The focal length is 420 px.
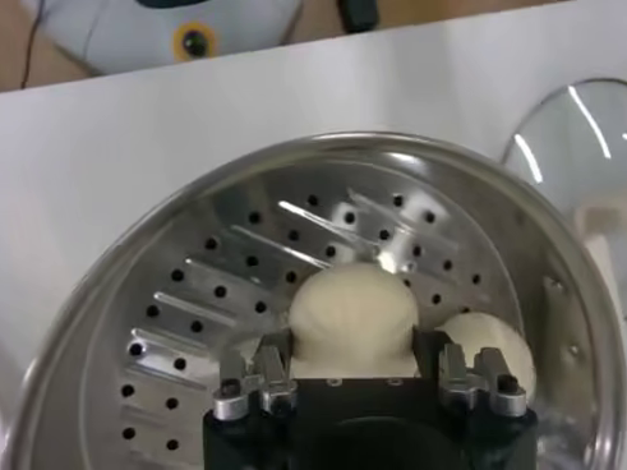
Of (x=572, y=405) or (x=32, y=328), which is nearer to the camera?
(x=572, y=405)

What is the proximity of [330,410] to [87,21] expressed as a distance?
0.90 meters

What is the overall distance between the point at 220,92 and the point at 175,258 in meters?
0.20

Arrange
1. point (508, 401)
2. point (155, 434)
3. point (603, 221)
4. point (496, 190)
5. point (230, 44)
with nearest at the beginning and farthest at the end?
point (508, 401) < point (496, 190) < point (155, 434) < point (603, 221) < point (230, 44)

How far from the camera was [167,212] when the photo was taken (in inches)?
6.51

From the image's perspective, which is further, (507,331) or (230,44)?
(230,44)

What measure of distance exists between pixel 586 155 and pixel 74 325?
0.52 m

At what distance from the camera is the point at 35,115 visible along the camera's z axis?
0.35 metres

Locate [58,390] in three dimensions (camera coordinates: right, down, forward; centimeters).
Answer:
(-11.5, 7.0, 19.3)

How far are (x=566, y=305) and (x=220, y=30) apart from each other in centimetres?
81.3

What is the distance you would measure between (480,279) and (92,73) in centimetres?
88.1

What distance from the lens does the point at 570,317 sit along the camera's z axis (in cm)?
24.1

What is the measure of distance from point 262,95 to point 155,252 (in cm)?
21.4

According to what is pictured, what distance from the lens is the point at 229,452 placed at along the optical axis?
12.9cm

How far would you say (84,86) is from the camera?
0.35 meters

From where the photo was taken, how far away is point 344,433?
0.13 metres

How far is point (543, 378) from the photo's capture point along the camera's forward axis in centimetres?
26.6

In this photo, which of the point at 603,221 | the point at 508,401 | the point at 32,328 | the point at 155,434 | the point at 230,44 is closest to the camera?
the point at 508,401

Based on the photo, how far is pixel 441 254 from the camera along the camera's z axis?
269 millimetres

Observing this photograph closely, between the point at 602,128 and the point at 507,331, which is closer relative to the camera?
the point at 507,331

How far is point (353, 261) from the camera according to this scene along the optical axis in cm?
25.7

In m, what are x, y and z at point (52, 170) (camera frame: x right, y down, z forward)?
(-0.211, -0.052, 0.351)

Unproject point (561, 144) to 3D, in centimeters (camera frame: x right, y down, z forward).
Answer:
(27.8, -10.1, 45.6)
